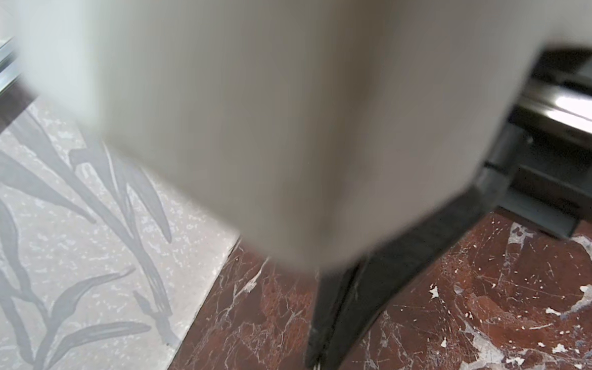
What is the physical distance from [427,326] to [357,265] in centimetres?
26.6

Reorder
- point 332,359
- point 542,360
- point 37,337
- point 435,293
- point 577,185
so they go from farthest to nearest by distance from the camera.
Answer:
1. point 37,337
2. point 435,293
3. point 542,360
4. point 332,359
5. point 577,185

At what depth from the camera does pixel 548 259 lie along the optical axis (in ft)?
0.92

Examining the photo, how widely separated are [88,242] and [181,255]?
14.2cm

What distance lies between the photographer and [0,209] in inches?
18.24

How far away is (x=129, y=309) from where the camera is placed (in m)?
0.54

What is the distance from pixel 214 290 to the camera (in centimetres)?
58.3

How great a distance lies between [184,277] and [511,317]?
1.677 ft

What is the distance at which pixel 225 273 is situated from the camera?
59.3 cm

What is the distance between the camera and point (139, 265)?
56.4 cm

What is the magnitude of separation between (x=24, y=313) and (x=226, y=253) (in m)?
0.30

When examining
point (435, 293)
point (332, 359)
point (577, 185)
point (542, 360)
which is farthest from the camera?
point (435, 293)

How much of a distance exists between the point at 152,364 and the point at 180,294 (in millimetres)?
111

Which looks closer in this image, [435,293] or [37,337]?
[435,293]

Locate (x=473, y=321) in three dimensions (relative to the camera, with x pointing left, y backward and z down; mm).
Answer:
(-160, -286, 115)

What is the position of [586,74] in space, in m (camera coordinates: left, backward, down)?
(-0.059, -0.068, -0.021)

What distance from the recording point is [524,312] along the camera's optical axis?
265mm

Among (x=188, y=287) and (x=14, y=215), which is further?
(x=188, y=287)

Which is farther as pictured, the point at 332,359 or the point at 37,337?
the point at 37,337

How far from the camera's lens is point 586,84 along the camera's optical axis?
6.9 centimetres

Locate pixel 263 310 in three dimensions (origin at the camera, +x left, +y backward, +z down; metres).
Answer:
(0.045, -0.472, 0.168)

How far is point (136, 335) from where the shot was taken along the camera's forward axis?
1.794ft
